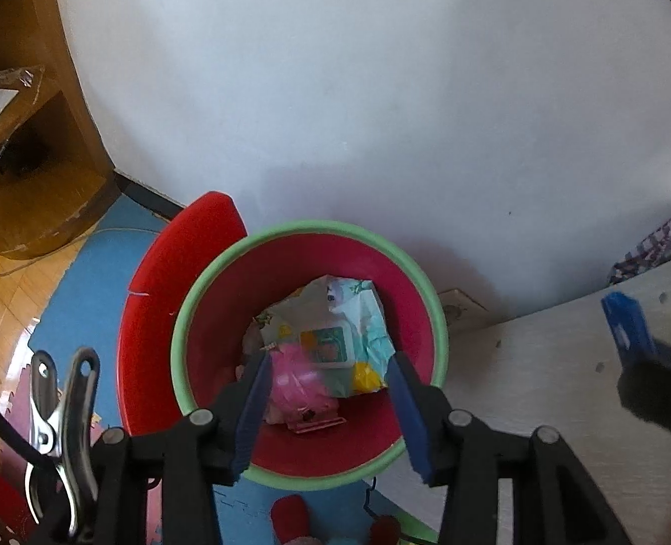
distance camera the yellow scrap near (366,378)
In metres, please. The camera is 0.338 metres from the yellow scrap near (366,378).
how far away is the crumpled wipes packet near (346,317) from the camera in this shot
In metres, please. Somewhere near 0.341 metres.
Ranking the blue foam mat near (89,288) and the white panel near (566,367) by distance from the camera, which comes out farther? The blue foam mat, it's more distant.
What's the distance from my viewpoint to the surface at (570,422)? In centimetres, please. Approximately 23.9 centimetres.
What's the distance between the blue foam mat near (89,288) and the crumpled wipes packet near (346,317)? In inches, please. Somewhere around 27.6 inches.
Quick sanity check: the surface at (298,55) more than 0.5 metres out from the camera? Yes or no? No
